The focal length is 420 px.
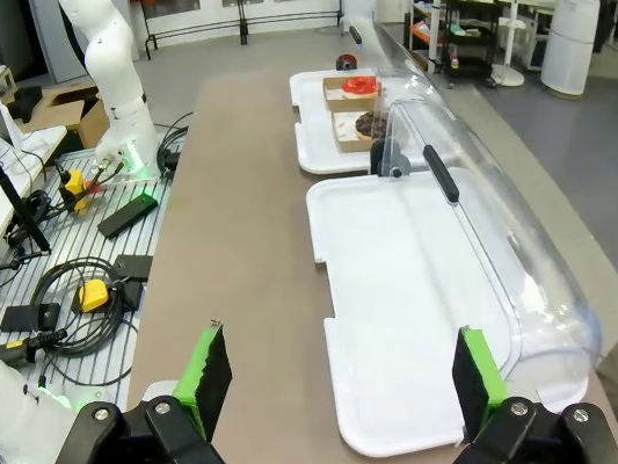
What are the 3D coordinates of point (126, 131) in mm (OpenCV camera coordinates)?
(-476, -259, 1008)

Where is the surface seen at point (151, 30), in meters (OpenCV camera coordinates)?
(-1.655, -2.077, 3.825)

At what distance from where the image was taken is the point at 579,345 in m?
0.33

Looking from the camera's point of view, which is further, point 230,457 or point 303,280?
point 303,280

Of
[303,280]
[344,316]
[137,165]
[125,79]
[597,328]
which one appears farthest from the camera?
[137,165]

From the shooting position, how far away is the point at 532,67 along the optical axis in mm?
3211

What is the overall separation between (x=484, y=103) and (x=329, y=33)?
6.118ft

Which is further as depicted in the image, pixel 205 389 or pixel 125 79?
pixel 125 79

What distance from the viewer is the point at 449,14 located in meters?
2.66

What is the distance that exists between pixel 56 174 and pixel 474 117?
2.49 metres

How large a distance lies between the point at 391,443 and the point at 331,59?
3376 millimetres

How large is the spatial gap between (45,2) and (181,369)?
4.19 m

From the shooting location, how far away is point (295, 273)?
617 mm

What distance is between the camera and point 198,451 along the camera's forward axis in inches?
3.21

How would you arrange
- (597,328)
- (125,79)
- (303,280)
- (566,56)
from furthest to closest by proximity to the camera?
(566,56)
(125,79)
(303,280)
(597,328)

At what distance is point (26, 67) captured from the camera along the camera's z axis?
366.6cm

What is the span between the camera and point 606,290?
1.55 metres

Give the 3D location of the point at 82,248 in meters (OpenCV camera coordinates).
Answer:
(-0.529, 0.041, 0.889)

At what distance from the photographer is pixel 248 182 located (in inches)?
30.69

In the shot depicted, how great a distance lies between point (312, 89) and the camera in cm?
100.7

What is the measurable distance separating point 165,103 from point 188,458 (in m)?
3.25

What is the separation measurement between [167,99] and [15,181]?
221.9 cm

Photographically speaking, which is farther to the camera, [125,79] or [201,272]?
[125,79]
